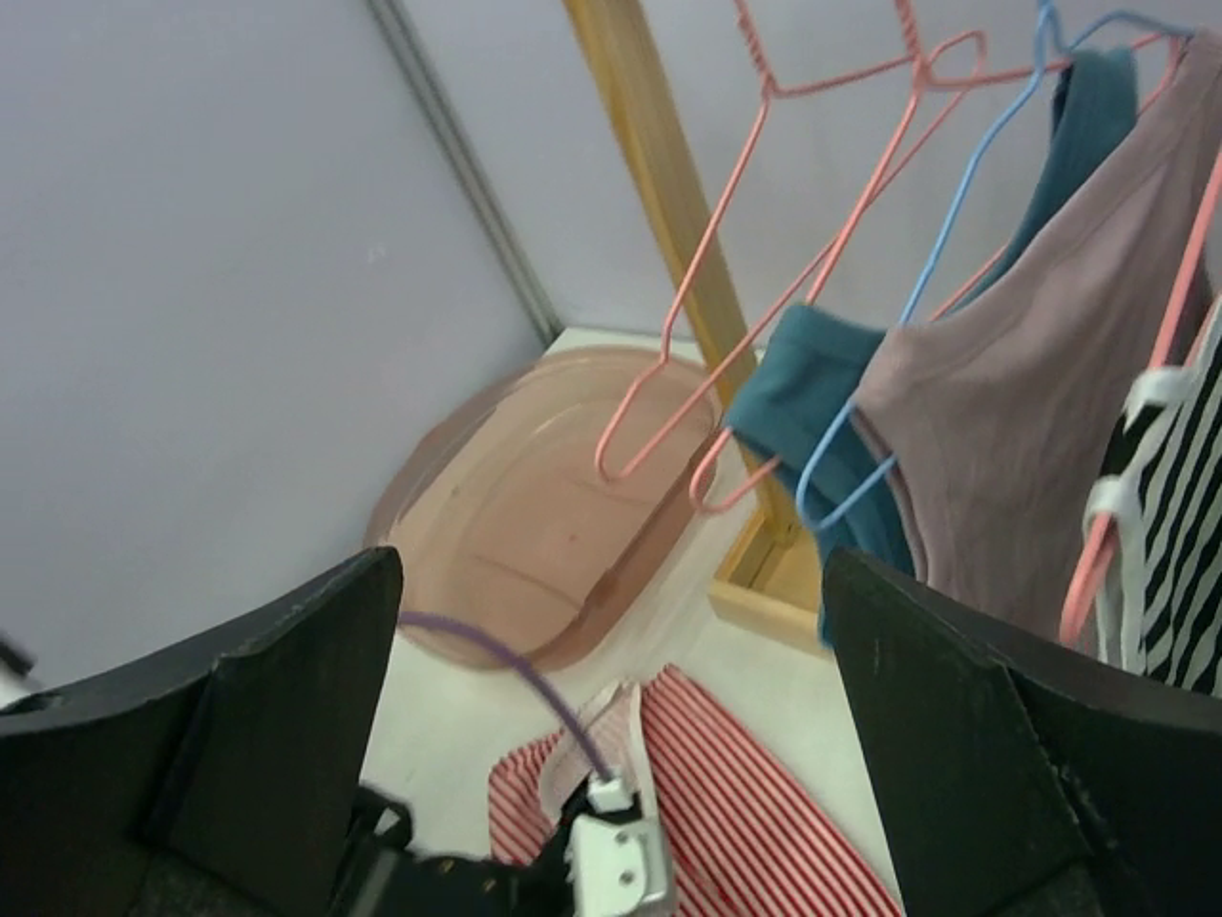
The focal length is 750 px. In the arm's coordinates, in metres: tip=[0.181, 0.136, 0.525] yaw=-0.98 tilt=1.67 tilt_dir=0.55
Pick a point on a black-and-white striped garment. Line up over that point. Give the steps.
Black-and-white striped garment: at (1159, 486)
Spot straight below the gripper: below the image
Error right in the image ≈ 0.159 m
Error up in the image ≈ 0.091 m
Image right, in the arm's axes = (cos(yaw), sin(yaw)) = (cos(-0.98), sin(-0.98)) = (0.557, -0.830)
Image up, in the arm's axes = (-sin(yaw), cos(yaw)) = (0.830, 0.557)
Move = error right · image right + error up · image up = 0.159 · (0.557, -0.830) + 0.091 · (0.830, 0.557) = (0.164, -0.081) m
Target = tip + move = (0.181, 0.136) + (0.164, -0.081) = (0.345, 0.055) m
Length of the move = √(0.164² + (-0.081)²) = 0.183 m
Lined up already (within 0.02 m)? 0.183 ≥ 0.02, so no
